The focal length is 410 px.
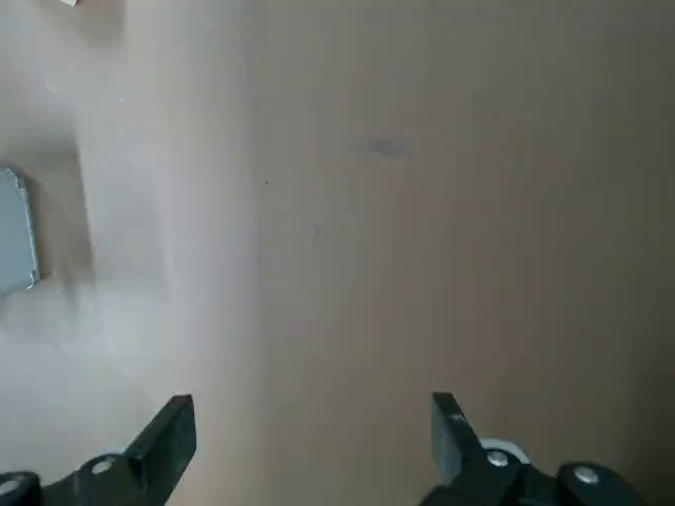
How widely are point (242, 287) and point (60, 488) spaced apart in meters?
0.488

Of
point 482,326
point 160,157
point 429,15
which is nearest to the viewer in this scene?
point 429,15

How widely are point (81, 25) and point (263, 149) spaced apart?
10.70 inches

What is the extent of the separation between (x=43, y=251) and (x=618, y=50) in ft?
2.681

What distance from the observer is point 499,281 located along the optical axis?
0.579m

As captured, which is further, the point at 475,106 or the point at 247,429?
the point at 247,429

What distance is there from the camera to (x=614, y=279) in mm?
578

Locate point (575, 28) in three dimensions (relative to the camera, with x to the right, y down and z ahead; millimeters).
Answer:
(300, -287, 513)

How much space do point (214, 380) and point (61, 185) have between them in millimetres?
347

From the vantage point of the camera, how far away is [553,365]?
60.4 cm

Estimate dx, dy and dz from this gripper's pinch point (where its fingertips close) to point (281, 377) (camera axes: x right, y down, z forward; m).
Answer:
(-0.078, 0.129, 0.452)

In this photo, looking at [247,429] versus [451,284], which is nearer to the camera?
[451,284]

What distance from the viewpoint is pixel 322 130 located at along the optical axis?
1.764ft

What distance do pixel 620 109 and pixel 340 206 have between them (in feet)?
1.281

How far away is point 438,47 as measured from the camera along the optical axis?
1.698ft

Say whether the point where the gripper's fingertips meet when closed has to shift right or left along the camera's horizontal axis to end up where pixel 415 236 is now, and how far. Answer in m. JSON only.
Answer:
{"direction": "right", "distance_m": 0.114}

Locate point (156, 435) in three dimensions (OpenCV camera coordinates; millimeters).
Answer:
(-51, 50, 112)

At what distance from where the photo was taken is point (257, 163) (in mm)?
546

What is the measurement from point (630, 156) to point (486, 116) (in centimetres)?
20.4

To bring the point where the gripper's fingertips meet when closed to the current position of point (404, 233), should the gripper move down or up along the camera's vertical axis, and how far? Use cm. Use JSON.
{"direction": "up", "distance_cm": 8.4}

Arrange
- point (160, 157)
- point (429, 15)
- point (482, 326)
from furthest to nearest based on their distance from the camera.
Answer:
point (482, 326), point (160, 157), point (429, 15)

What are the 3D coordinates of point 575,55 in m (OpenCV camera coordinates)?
(0.303, -0.256, 0.519)

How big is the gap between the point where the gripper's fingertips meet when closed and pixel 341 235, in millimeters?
418

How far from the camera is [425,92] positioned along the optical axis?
0.528m

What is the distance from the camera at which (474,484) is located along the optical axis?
8.8cm

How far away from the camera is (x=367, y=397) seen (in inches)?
24.18

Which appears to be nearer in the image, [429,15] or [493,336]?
[429,15]
